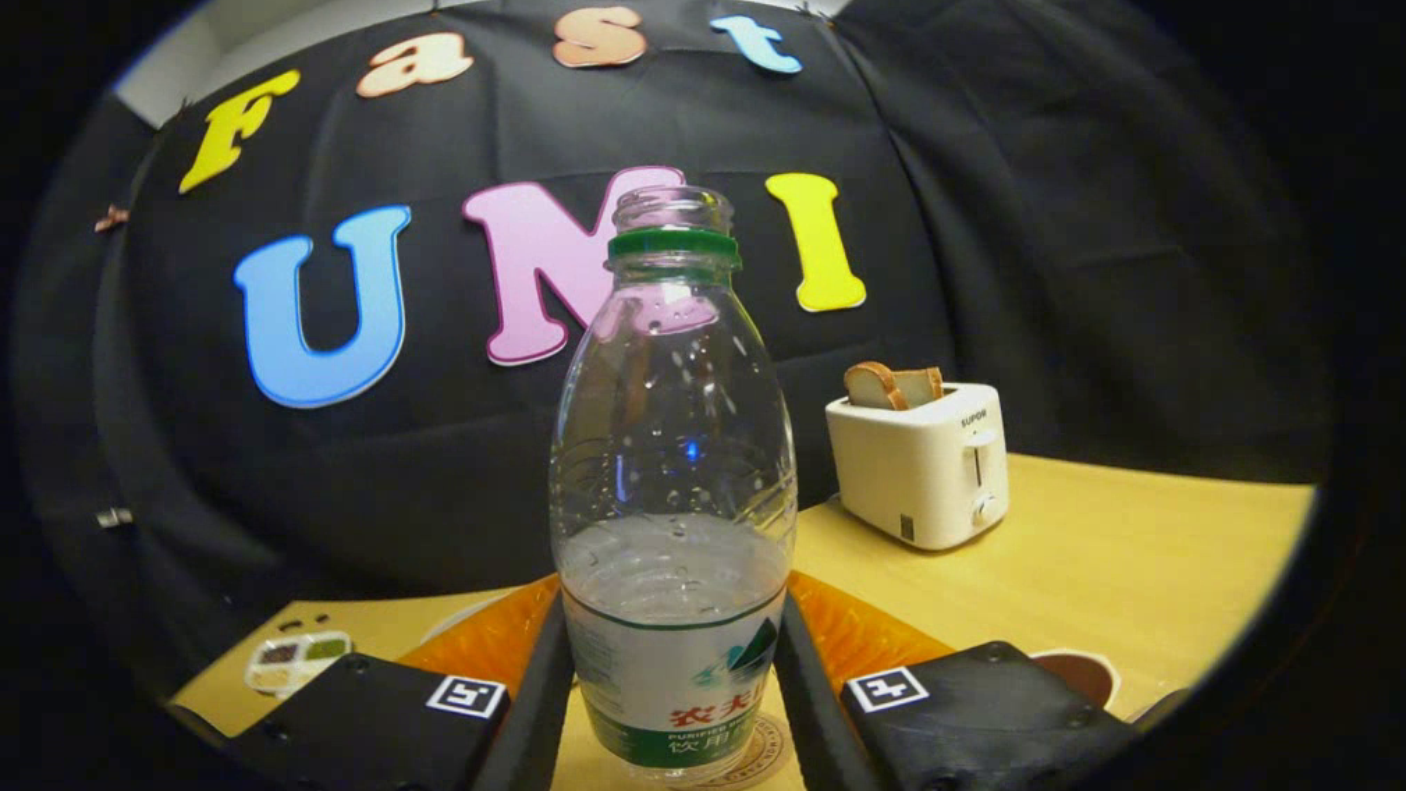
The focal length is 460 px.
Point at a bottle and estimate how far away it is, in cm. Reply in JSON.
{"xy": [673, 479], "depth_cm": 9.3}
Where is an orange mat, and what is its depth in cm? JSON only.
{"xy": [854, 632], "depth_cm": 9.3}
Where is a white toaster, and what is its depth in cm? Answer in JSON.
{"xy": [923, 465], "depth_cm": 36.3}
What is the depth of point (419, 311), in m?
0.543
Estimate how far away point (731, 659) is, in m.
0.091
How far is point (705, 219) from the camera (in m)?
0.101
